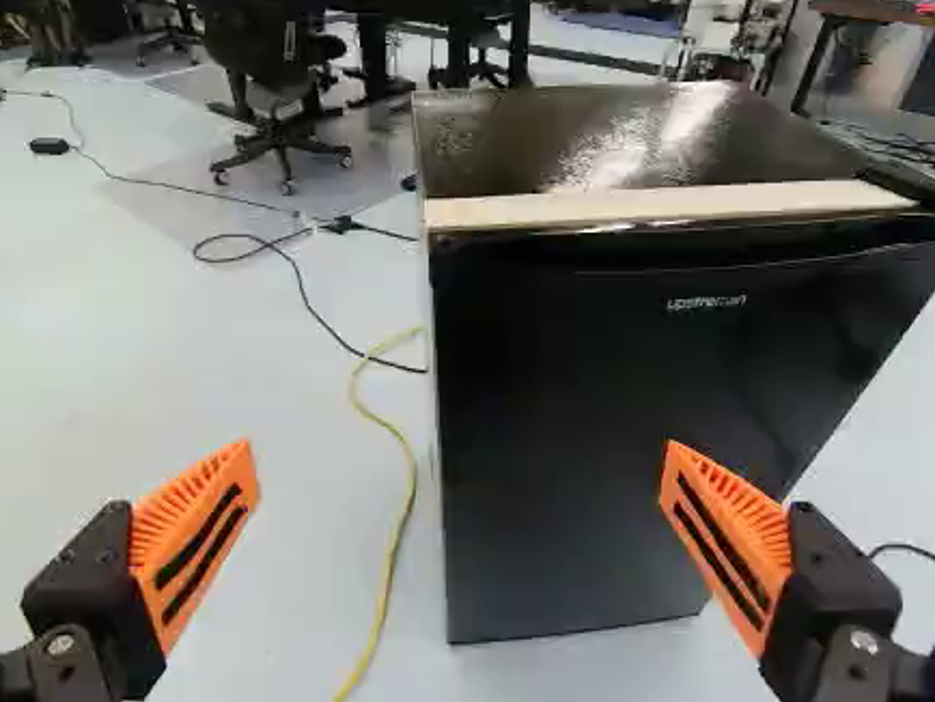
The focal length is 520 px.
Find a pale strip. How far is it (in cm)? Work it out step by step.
Pixel: (675, 203)
Edge pixels: (425, 217), (889, 193)
Span in pixels = √((889 − 425)² + (217 − 193)²) = 465 px
Real span ≈ 42.1 cm
Depth = focal length × real span / span in pixels = 520 × 42.1 / 465 = 47.1 cm
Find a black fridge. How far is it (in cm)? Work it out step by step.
Pixel: (653, 431)
Edge pixels: (436, 370), (898, 341)
Span in pixels = √((898 − 436)² + (370 − 341)²) = 463 px
Real span ≈ 45.8 cm
Depth = focal length × real span / span in pixels = 520 × 45.8 / 463 = 51.4 cm
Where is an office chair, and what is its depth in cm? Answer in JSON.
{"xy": [268, 46], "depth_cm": 182.8}
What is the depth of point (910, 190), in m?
0.449
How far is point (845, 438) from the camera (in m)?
1.265
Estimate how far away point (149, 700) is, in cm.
82.1
